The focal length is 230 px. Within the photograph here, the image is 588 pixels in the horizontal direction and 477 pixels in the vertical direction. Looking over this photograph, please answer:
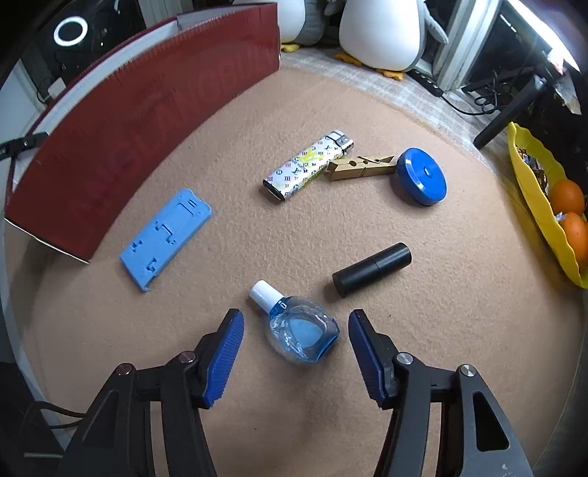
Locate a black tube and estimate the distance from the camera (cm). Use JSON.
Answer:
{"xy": [371, 269], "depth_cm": 12.9}

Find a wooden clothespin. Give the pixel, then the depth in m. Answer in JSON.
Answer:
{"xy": [362, 167], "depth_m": 0.155}

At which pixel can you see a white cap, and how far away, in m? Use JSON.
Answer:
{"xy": [266, 296], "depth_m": 0.126}

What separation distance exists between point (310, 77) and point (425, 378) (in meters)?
0.305

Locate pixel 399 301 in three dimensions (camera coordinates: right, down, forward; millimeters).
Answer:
(69, 31, 137)

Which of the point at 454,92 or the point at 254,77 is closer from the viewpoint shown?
the point at 254,77

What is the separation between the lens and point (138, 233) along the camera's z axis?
5.86 inches

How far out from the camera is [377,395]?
6.4cm

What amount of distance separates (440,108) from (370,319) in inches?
11.78

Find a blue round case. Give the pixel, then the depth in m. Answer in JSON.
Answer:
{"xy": [421, 176], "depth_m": 0.148}

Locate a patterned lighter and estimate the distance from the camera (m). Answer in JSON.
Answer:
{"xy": [307, 165], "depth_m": 0.155}

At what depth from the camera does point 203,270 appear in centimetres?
14.1

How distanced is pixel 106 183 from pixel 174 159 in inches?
2.63

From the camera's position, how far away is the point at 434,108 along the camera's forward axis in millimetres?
212

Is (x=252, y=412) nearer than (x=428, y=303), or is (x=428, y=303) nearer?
(x=252, y=412)

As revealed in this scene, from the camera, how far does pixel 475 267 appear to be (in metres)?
0.145

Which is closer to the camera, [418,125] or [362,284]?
[362,284]

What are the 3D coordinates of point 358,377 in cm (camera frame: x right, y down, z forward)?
(4.0, 7.6, 12.3)

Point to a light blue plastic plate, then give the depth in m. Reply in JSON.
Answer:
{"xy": [165, 239], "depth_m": 0.142}

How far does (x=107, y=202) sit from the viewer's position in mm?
135

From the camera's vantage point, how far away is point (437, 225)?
0.510 feet

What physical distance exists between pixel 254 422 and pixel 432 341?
0.130 m

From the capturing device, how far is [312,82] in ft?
0.689
